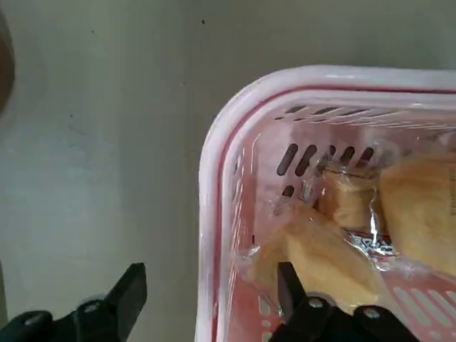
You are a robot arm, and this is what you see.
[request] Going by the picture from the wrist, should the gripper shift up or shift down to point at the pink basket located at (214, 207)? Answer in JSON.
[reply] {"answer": "up"}
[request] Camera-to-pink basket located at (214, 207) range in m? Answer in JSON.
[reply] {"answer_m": 0.120}
